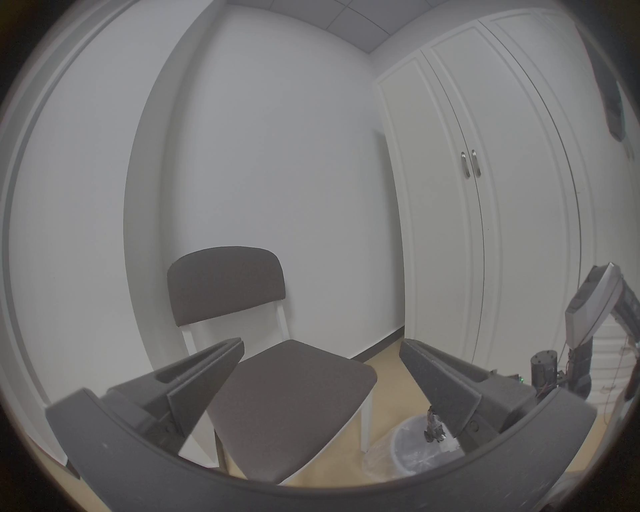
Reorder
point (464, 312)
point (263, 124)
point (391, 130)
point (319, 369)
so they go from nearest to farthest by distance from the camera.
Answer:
point (319, 369) < point (464, 312) < point (263, 124) < point (391, 130)

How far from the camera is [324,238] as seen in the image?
852 millimetres

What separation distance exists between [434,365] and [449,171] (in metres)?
0.841

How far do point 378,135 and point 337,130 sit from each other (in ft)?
1.383

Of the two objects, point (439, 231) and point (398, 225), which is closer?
point (439, 231)

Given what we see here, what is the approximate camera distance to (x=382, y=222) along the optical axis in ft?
3.575

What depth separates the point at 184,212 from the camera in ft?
1.728

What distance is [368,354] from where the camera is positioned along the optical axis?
1.031 metres

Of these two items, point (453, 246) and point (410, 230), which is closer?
point (453, 246)

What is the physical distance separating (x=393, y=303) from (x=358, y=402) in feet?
3.167

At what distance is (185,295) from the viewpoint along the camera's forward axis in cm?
38.3

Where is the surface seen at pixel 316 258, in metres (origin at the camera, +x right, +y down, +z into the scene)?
(-0.022, 0.003, 0.827)

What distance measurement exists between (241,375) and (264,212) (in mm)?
601

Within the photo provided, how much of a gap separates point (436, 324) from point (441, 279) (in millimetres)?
239

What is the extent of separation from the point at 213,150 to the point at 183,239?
381 millimetres

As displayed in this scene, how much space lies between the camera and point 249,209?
2.168ft

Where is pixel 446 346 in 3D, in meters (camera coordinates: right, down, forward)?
(0.622, 0.441, 0.672)

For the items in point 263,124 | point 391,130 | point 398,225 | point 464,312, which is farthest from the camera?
point 398,225

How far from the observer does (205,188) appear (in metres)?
0.564

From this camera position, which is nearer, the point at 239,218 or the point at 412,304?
the point at 239,218

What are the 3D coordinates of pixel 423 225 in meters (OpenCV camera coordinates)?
(0.488, -0.155, 0.741)

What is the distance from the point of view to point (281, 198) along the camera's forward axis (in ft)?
2.404

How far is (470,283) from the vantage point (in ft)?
1.882
